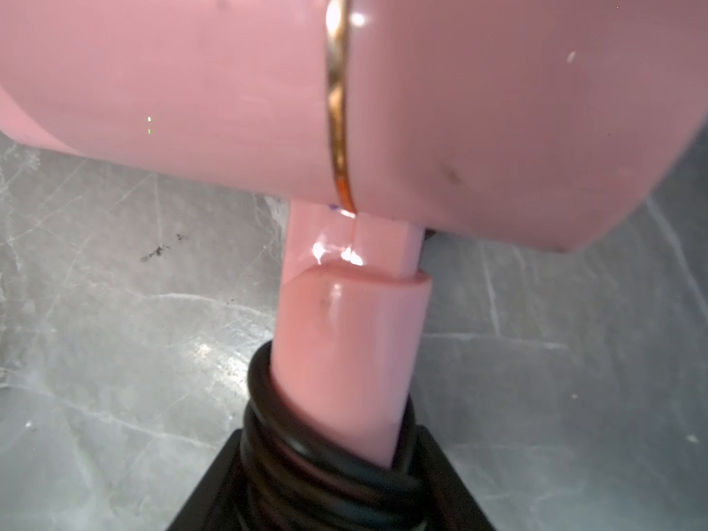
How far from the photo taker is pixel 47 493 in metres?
0.115

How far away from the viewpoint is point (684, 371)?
0.108 metres

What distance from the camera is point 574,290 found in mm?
108

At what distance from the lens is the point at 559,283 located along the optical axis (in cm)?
10.8

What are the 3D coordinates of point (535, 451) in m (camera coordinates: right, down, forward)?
(0.058, 0.056, 0.110)

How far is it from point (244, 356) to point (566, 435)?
0.108m

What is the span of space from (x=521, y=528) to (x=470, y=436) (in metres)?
0.032

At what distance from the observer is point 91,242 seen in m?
0.111

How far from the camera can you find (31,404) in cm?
11.4

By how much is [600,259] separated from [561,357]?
1.22 inches

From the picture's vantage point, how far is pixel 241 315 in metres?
0.111

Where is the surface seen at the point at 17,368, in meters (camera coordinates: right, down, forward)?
(-0.127, 0.036, 0.113)

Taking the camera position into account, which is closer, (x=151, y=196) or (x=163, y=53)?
(x=163, y=53)

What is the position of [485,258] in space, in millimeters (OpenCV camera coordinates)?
(42, -2, 108)

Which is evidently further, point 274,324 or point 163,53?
point 274,324

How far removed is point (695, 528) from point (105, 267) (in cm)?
21.0

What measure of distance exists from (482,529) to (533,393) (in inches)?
2.39

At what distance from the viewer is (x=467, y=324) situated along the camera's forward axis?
0.357 feet

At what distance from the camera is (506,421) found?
4.32 inches

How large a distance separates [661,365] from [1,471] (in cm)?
23.5
